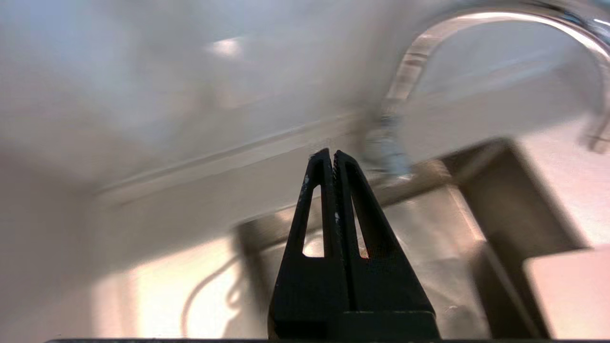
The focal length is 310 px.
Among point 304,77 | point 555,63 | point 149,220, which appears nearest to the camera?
point 304,77

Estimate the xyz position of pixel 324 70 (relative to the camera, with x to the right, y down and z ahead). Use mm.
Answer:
(27, -132, 381)

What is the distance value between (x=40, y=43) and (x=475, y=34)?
20.06 inches

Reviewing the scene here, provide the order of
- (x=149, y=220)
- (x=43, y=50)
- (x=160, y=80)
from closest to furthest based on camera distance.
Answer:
(x=43, y=50), (x=160, y=80), (x=149, y=220)

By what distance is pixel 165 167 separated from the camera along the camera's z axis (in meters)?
0.45

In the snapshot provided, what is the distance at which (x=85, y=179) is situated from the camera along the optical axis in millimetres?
400

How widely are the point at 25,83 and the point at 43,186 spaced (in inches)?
5.52

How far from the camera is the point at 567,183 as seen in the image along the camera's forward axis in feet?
1.81

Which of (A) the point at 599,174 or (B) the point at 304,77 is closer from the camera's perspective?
(B) the point at 304,77

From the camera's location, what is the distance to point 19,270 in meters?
0.28

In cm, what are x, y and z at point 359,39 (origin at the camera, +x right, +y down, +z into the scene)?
(6.5, -15.8, 35.5)

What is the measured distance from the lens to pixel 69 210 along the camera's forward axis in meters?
0.38

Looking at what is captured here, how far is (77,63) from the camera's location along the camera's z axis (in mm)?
266

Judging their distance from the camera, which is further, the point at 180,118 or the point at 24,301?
the point at 180,118

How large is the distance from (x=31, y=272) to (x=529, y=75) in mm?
822

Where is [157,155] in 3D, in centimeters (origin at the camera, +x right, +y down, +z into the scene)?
(-19.4, -2.9, 41.5)

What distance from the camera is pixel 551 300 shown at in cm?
43.5

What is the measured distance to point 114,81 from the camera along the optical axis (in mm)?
293

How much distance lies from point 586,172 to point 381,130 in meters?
0.42

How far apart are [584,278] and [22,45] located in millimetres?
717

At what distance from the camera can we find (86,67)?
0.889 ft

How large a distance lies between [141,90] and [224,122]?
0.11m

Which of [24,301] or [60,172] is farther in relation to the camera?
[60,172]
